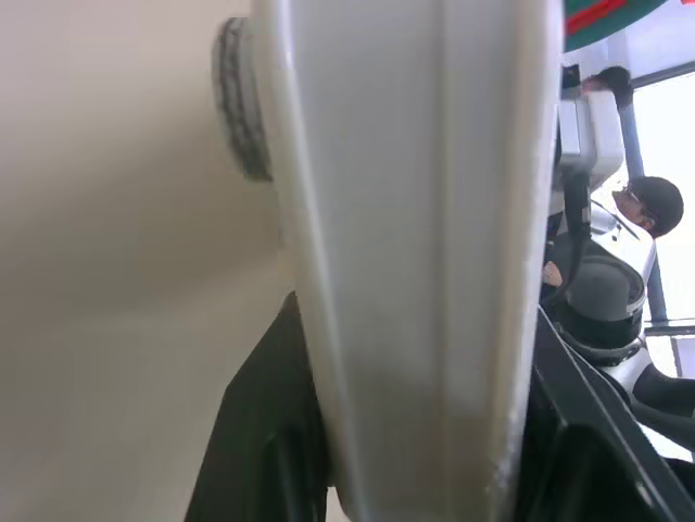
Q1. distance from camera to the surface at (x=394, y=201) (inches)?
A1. 2.2

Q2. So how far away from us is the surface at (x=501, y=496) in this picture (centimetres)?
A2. 6.1

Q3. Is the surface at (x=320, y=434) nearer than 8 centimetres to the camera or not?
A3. yes

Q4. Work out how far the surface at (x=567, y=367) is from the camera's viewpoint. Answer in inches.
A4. 2.6

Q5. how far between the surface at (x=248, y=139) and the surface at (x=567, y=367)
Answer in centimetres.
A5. 5.8

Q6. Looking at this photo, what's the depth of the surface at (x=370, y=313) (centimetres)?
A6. 5.6

